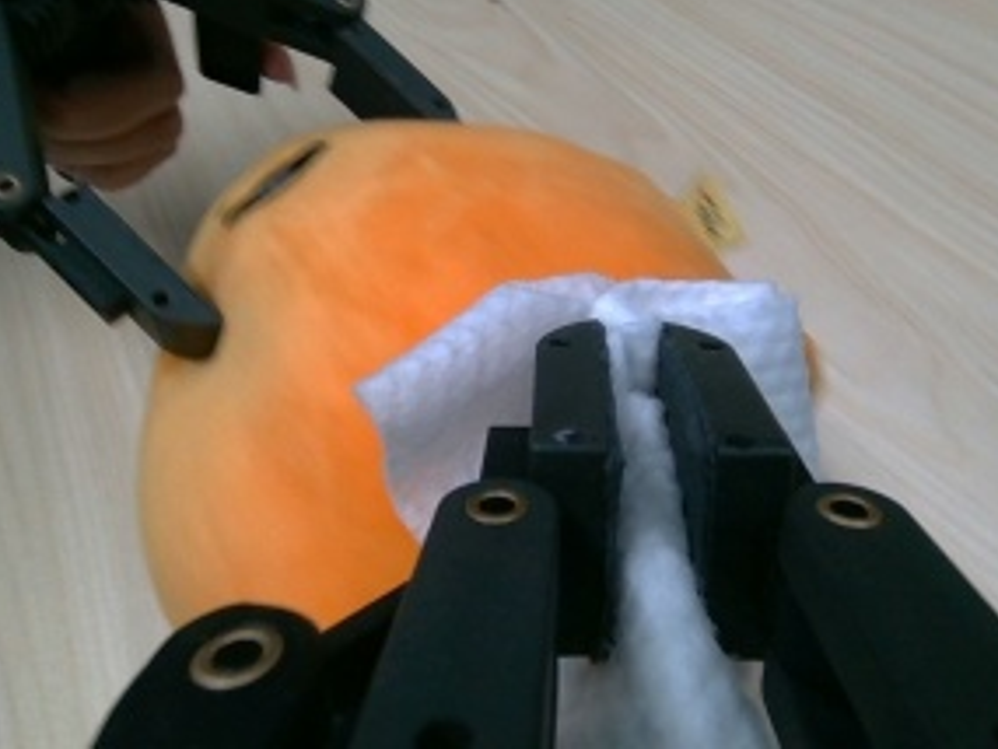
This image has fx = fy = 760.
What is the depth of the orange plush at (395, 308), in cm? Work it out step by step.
Real size ≈ 11.3 cm
Edges: (147, 542), (568, 147)
Size in pixels = √((568 - 147)² + (542 - 147)²) = 577 px
Depth = focal length · real size / size in pixels = 760 · 11.3 / 577 = 14.9 cm
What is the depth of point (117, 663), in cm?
18.5
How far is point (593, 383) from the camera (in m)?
0.086
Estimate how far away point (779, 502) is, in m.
0.074
